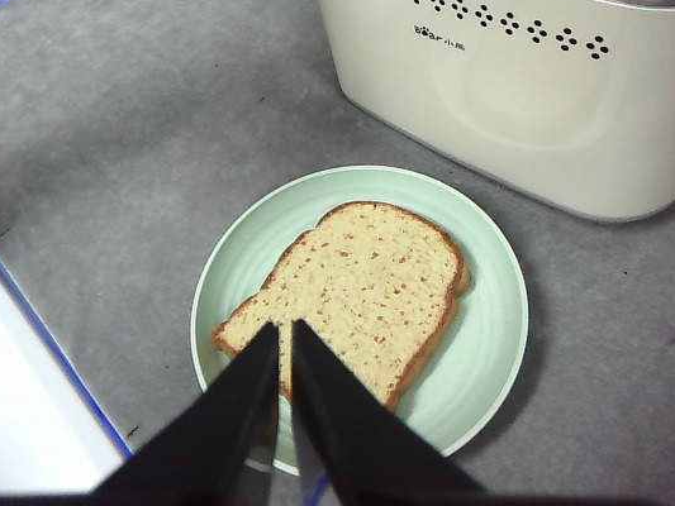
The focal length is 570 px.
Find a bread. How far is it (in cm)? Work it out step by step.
Position in the image: (375, 277)
Edges: (282, 254), (427, 358)
Span in pixels = sqrt((427 - 282)^2 + (358 - 254)^2) = 178 px
Actual span ≈ 11.3 cm
Distance = focal length * actual span / span in pixels = 570 * 11.3 / 178 = 36.2 cm
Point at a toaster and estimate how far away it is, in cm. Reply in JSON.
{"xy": [504, 28], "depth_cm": 27.1}
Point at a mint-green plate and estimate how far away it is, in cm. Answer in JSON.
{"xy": [465, 382], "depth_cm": 31.8}
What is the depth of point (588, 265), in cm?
34.0
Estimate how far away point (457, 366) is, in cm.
32.4
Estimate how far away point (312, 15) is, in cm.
54.1
